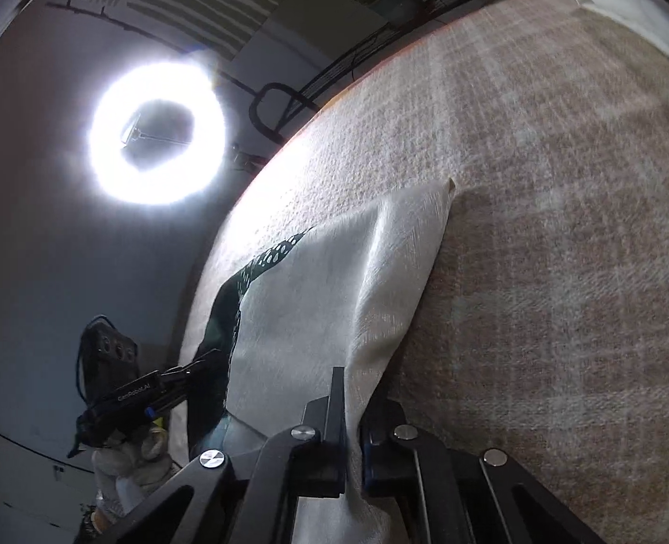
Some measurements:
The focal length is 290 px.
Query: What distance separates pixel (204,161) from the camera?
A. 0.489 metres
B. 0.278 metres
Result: A
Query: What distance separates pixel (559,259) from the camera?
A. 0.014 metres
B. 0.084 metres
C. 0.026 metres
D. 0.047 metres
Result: B
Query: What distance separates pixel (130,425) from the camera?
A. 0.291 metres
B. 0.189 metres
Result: B
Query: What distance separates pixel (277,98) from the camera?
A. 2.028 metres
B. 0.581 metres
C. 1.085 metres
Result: C
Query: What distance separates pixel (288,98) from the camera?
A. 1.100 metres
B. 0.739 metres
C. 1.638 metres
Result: A
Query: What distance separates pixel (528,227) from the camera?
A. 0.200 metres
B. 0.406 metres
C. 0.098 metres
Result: C
